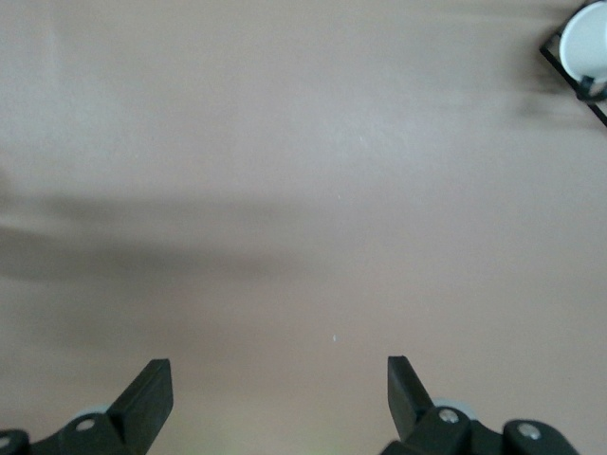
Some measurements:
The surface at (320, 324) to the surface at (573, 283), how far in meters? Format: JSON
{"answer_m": 0.426}
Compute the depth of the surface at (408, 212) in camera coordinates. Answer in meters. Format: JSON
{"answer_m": 0.587}
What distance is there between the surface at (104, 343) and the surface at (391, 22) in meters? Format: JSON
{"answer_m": 0.707}
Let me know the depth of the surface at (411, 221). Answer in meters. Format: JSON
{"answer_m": 0.590}
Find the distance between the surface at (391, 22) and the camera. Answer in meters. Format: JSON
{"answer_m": 0.533}
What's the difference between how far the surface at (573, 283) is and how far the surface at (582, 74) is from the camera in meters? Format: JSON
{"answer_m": 0.114}
